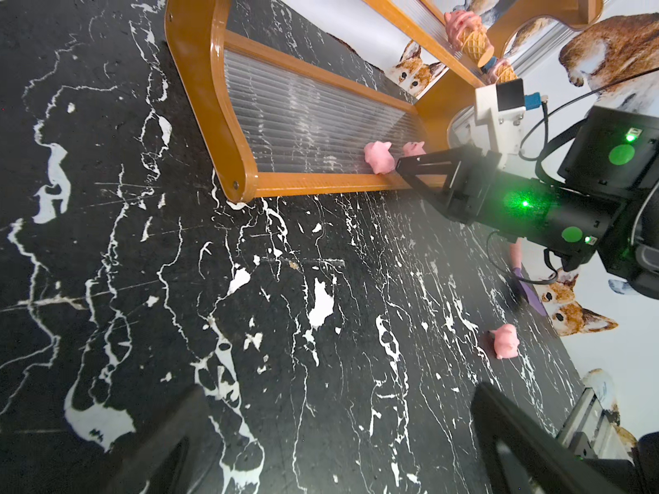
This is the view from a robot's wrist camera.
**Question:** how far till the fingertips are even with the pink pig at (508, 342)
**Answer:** It's 228 millimeters.

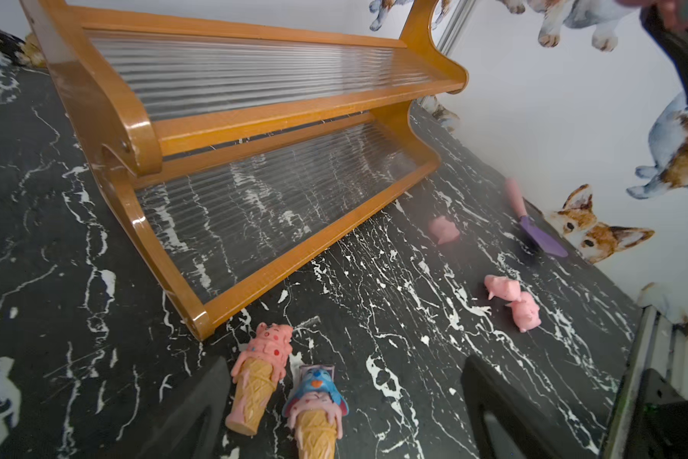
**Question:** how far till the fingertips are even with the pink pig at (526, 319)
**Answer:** It's 190 millimeters.

